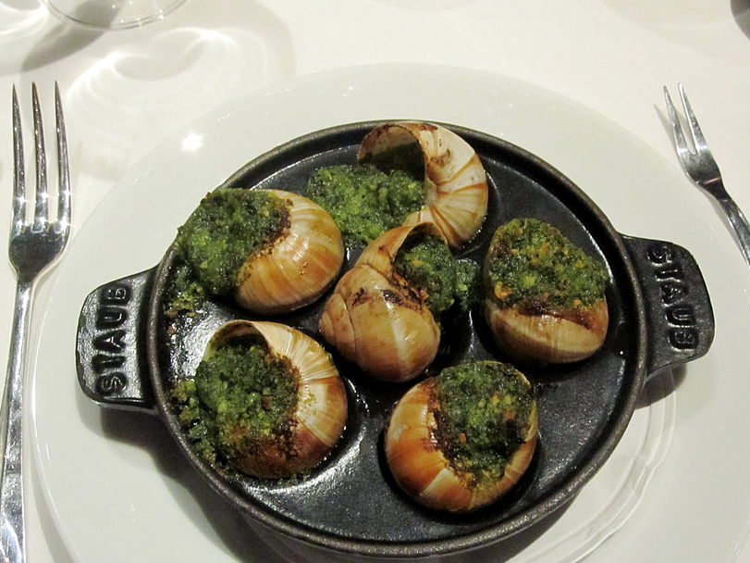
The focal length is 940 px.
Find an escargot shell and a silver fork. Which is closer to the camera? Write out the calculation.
Escargot shell: pixel (382, 314), depth ≈ 24.7 cm
Silver fork: pixel (5, 470), depth ≈ 29.2 cm
Compare the depths: 24.7 < 29.2
Answer: escargot shell
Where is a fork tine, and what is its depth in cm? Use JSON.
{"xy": [61, 167], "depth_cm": 34.1}
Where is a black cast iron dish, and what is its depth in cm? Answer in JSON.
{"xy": [357, 473], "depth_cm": 25.9}
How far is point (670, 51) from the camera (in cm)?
37.3
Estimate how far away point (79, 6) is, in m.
0.384
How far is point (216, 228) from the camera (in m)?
0.270
